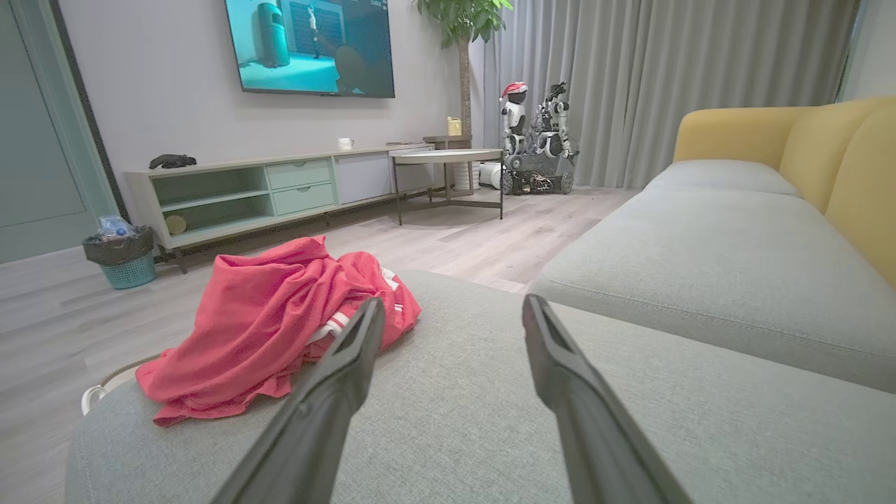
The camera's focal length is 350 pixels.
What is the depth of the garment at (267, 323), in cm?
33.7
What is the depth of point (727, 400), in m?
0.269
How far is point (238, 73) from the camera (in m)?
1.922
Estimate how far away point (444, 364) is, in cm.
33.4
